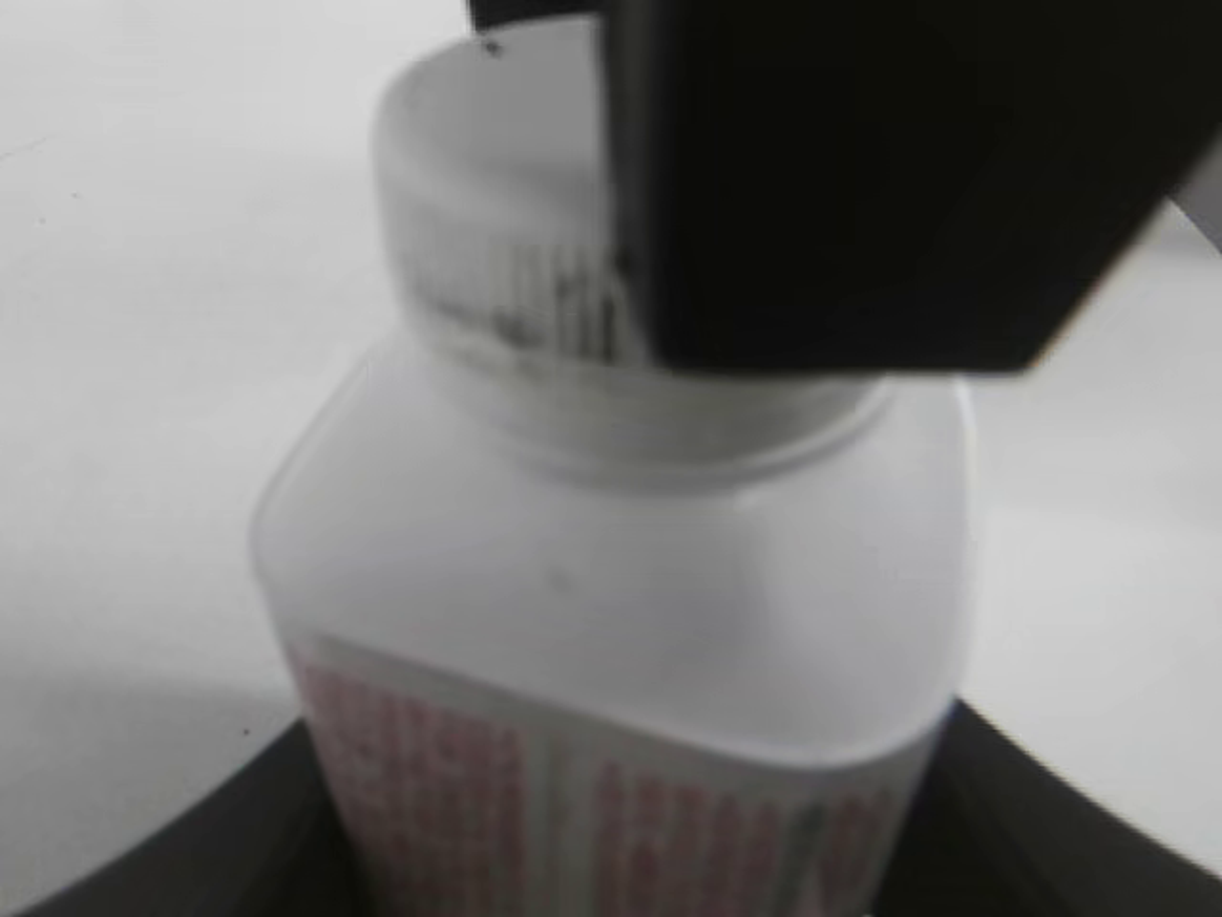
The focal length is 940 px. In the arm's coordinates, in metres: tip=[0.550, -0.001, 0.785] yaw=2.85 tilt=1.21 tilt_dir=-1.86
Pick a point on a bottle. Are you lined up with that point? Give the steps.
Bottle: at (621, 616)
Spot straight below the gripper: (626, 793)
Offset right in the picture ≈ 0.000 m
Offset up in the picture ≈ 0.028 m
Picture right, in the arm's axes = (cos(yaw), sin(yaw)) = (cos(2.85), sin(2.85)) = (-0.958, 0.287)
Picture up, in the arm's axes = (-sin(yaw), cos(yaw)) = (-0.287, -0.958)
Move = offset right × picture right + offset up × picture up = 0.000 × (-0.958, 0.287) + 0.028 × (-0.287, -0.958) = (-0.008, -0.027) m
Goal = tip + move = (0.550, -0.001) + (-0.008, -0.027) = (0.542, -0.028) m
Distance to move = √((-0.008)² + (-0.027)²) = 0.028 m
Lined up (within 0.02 m)? 0.028 ≥ 0.02, so no
